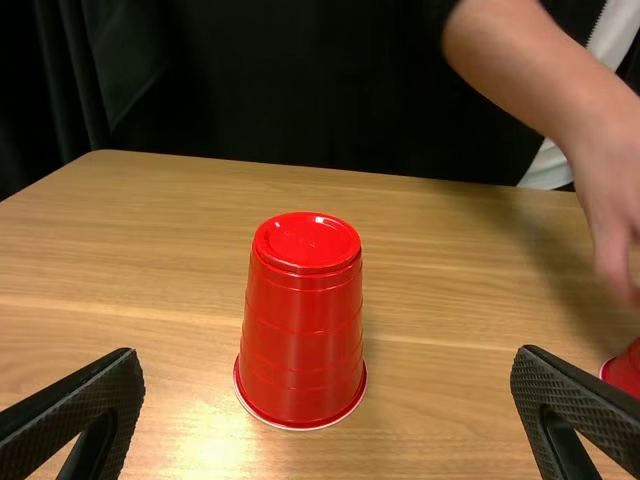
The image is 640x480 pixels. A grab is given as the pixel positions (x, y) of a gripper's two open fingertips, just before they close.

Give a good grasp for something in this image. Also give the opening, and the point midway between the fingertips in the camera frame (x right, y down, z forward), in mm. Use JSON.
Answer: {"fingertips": [[228, 286], [379, 295]], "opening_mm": 88, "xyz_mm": [-11, 31, 230]}

